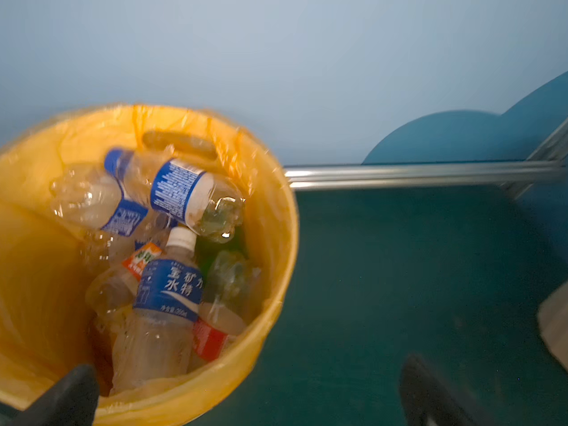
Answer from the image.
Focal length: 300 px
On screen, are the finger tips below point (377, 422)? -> no
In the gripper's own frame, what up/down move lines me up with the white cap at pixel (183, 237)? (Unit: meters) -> down 0.073 meters
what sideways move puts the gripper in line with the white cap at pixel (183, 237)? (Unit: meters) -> left 0.057 meters
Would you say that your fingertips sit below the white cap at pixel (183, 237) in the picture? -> yes
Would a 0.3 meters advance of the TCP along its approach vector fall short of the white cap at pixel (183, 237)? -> no
